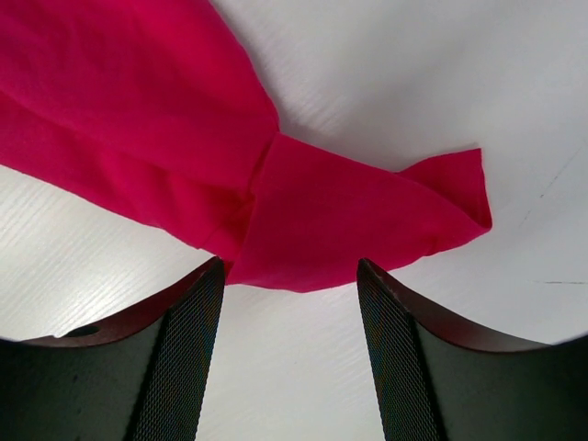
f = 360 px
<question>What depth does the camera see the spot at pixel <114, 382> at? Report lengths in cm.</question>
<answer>Approx. 6.0 cm.</answer>
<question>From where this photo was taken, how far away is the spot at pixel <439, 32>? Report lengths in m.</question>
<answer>Approx. 0.169 m.</answer>
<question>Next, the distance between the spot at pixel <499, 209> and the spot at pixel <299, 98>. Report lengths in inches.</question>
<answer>Approx. 4.8 in.</answer>
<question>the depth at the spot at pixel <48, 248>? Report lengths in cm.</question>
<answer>Approx. 23.6 cm.</answer>
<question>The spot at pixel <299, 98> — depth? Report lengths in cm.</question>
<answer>Approx. 18.6 cm.</answer>
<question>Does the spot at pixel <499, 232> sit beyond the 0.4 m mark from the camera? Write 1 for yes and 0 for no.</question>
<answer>0</answer>
